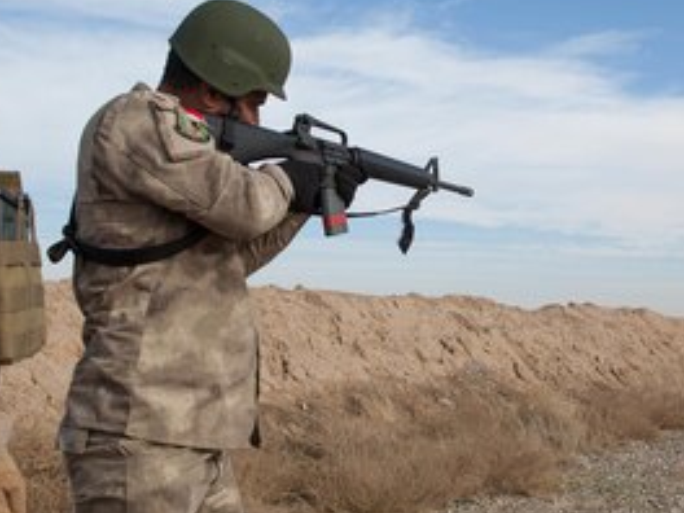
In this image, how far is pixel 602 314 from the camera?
20.2 meters

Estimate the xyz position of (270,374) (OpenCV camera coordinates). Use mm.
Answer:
(-819, 1370, 12602)

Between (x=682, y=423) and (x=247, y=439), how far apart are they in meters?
10.8

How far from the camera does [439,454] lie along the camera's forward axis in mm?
7982

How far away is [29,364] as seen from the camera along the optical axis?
36.4 ft

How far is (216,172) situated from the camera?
2672 millimetres

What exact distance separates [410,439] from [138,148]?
710 cm

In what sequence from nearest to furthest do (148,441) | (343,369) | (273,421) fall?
(148,441) < (273,421) < (343,369)

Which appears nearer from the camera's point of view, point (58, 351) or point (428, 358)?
point (58, 351)

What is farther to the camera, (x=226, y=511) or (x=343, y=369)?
(x=343, y=369)

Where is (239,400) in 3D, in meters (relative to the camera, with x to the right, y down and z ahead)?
(-0.26, 0.37, 2.83)

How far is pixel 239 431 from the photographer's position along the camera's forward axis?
2.83m

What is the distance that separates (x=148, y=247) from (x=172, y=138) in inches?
11.4

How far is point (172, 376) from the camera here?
2706mm

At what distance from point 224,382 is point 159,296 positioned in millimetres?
275

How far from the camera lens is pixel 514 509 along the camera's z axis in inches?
293

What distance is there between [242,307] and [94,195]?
1.58 feet

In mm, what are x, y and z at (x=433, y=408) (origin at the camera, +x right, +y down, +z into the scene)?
(1009, 1651, 11704)

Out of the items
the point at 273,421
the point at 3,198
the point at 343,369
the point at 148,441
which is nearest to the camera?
the point at 3,198

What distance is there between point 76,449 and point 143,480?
0.68 ft

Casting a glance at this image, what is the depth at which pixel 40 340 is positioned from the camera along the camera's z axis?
190 cm

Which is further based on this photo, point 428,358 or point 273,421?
point 428,358

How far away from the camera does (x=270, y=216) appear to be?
2.76 metres
